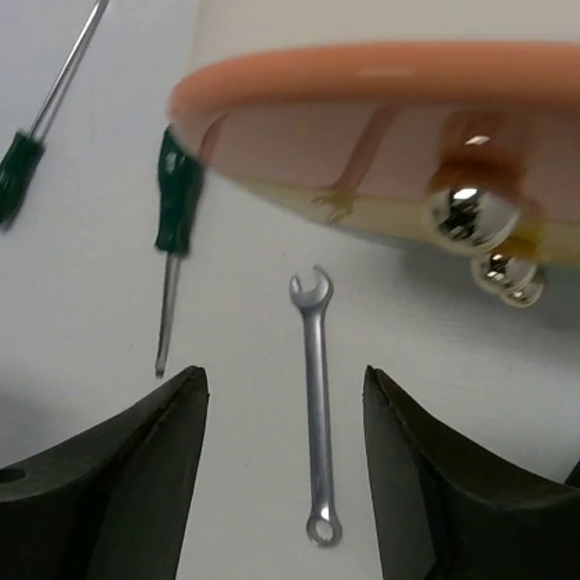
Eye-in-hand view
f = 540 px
[request] Please report the left/right offset of the shiny round knob near (470,220) from the gripper.
A: 0.043 meters to the right B: 0.043 meters to the left
[reply] A: 0.043 meters to the right
[request] Sideways adjustment for the small screwdriver near (182,174)?
A: 0.089 meters to the right B: 0.089 meters to the left
[reply] B: 0.089 meters to the left
[request] What left-right shift would put the TCP in line with the silver wrench near (323,526) (m)?
[reply] 0.017 meters to the right
[request] Advance the TCP 0.08 meters along its approach direction: would it remain short of the silver wrench near (323,526)?
A: Yes B: No
[reply] B: No
